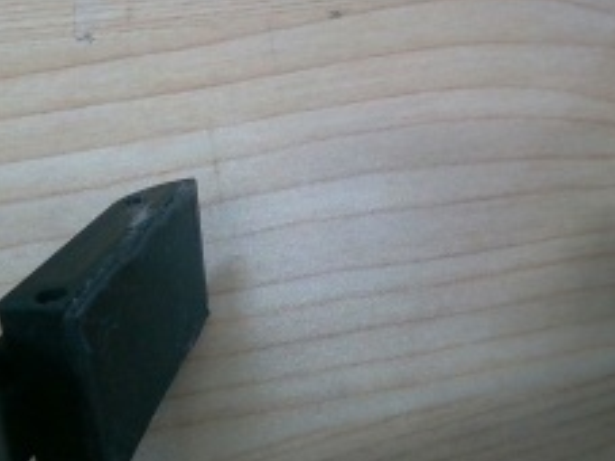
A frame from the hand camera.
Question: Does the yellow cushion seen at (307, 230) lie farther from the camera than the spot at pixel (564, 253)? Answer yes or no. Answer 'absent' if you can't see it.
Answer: absent

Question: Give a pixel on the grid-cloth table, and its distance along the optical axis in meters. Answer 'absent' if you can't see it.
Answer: absent

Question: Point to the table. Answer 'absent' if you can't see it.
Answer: (348, 77)

